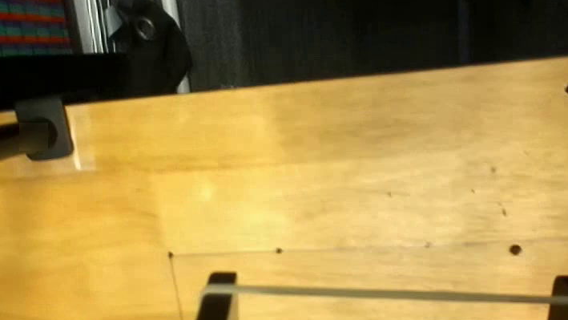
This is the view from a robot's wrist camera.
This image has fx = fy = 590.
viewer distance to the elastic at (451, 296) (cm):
49
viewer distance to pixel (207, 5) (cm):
144
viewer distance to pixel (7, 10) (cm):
113
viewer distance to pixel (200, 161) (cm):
51
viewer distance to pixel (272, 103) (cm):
49
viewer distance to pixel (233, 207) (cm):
51
